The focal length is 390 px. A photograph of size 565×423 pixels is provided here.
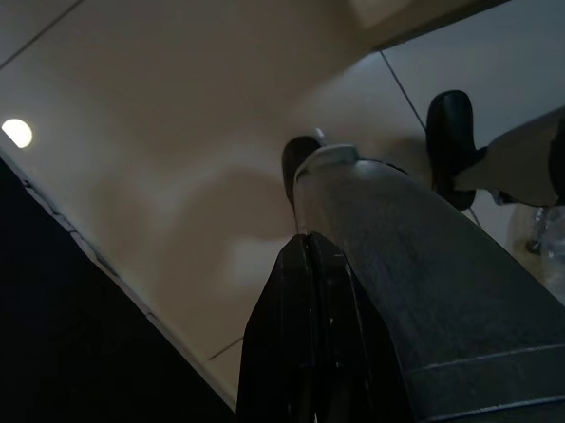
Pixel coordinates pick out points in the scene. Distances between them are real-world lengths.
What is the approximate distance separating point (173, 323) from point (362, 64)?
49.9 cm

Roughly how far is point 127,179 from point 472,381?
0.568 meters

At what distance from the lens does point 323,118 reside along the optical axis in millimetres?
578

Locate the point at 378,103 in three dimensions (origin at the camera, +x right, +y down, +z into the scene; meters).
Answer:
(0.144, -0.162, 0.578)

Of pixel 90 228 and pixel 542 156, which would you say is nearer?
pixel 542 156

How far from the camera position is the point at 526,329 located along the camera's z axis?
0.314 feet

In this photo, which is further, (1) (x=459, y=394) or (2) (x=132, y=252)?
(2) (x=132, y=252)

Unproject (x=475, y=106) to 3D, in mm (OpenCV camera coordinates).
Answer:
(292, -159, 580)

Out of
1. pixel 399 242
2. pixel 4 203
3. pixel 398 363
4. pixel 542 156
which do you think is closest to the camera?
pixel 398 363

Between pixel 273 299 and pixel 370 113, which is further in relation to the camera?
pixel 370 113

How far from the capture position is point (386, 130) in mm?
590

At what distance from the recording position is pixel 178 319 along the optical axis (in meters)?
0.630

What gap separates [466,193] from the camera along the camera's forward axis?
0.580m

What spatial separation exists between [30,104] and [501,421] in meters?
0.642

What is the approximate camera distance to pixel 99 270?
0.596 metres

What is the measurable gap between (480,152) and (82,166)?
56.5 cm

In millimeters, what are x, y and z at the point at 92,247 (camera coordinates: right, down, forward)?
(-290, 54, 593)

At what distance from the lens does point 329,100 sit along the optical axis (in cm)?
57.1

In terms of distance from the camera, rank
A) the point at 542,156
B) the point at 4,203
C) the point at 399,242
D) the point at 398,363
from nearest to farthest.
1. the point at 398,363
2. the point at 399,242
3. the point at 542,156
4. the point at 4,203

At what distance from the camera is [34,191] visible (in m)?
0.564

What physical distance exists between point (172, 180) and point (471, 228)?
504 millimetres

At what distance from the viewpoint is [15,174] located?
558 mm

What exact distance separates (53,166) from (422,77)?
1.822ft
